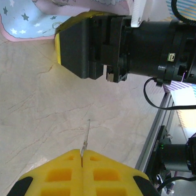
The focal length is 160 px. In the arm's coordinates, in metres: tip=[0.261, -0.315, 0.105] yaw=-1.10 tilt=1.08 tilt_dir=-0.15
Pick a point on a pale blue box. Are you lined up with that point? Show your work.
Pale blue box: at (23, 18)
Where the gripper would land if it went straight down: (12, 158)
Gap right in the image ≈ -0.028 m (measured parallel to the ground, though from here the point appears right of the landing spot)
Gap up in the image ≈ 0.114 m
Image right, in the arm's axes = (cos(yaw), sin(yaw)) = (cos(-1.10), sin(-1.10)) = (0.454, -0.891)
Image up, in the arm's axes = (-sin(yaw), cos(yaw)) = (0.891, 0.454)
Move = gap right × image right + gap up × image up = -0.028 × (0.454, -0.891) + 0.114 × (0.891, 0.454) = (0.089, 0.077) m
New position = tip + move = (0.261, -0.315) + (0.089, 0.077) = (0.350, -0.238) m
Length of the move = √(0.089² + 0.077²) = 0.118 m
Lined up (within 0.02 m)? 0.118 ≥ 0.02, so no
